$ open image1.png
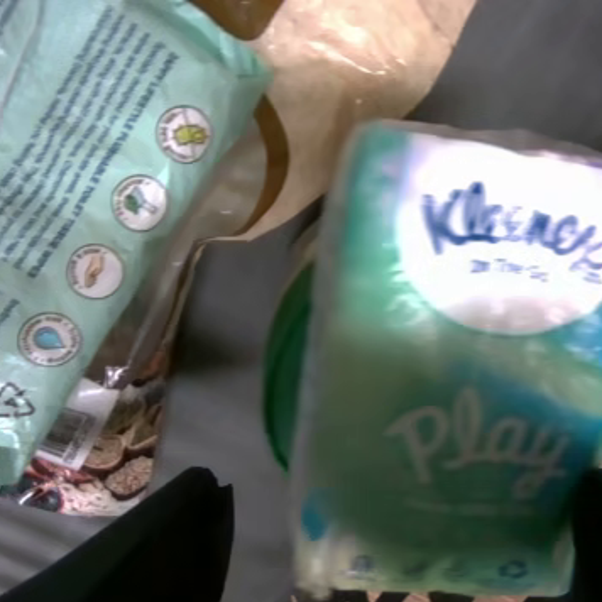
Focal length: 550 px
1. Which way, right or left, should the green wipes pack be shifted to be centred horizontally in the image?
Right
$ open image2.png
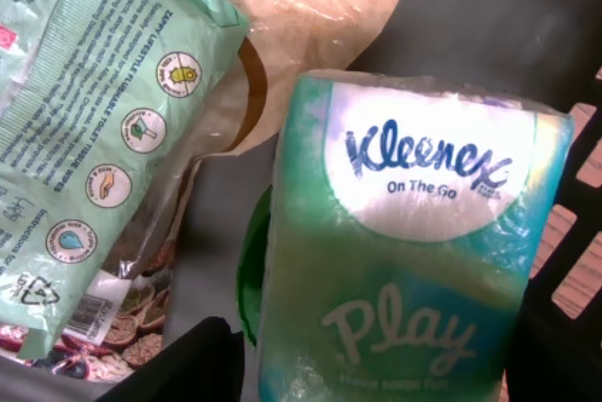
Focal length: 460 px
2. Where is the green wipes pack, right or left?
Left
